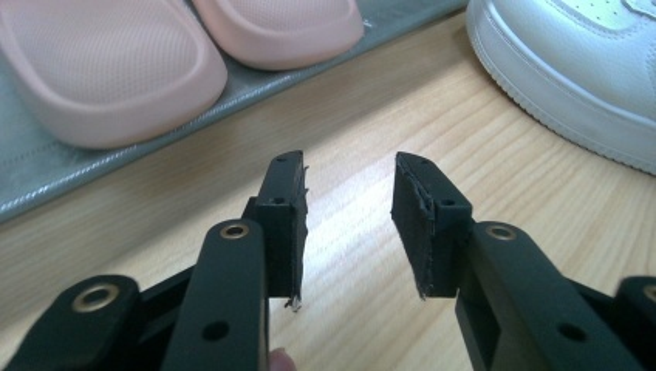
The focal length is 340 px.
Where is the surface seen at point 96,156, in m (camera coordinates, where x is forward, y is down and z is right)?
(0.156, -0.013, -0.108)

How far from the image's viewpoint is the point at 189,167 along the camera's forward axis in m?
0.17

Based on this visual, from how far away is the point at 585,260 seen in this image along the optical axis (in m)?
0.17

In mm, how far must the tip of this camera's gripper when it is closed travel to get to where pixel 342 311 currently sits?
66

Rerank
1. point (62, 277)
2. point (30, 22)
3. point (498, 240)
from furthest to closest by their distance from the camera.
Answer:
point (30, 22) → point (62, 277) → point (498, 240)

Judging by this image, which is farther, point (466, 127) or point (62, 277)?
point (466, 127)

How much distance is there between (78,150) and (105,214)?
3.5cm

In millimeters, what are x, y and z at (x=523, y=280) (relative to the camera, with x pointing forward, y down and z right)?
(60, 17, 35)

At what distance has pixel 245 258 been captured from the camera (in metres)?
0.07

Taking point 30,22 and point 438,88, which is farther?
point 438,88

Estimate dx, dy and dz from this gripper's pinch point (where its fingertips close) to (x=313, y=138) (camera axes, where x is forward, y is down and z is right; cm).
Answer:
(7.8, -2.1, -1.3)

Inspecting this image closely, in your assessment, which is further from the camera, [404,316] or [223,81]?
[223,81]

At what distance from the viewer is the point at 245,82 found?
18.9cm

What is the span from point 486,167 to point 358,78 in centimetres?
9.5

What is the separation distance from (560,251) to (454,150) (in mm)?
74

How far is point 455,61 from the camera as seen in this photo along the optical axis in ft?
0.78

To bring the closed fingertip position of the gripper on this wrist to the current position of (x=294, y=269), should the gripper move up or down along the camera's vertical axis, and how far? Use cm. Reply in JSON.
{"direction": "down", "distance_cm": 2.6}

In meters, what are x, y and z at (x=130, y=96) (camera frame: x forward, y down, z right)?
(0.141, -0.038, -0.083)

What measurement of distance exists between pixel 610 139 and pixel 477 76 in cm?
8.7

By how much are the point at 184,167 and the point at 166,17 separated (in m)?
0.08

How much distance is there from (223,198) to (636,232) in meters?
0.22

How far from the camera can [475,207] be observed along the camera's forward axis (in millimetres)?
175

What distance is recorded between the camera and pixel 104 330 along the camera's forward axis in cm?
5.0

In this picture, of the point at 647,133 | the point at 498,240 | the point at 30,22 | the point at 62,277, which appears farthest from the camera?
the point at 647,133

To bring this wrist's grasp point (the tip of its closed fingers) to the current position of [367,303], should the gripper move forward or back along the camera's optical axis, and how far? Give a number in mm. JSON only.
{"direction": "forward", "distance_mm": 36}

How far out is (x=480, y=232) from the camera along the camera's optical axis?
74 mm

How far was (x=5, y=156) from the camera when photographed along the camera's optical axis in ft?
0.50
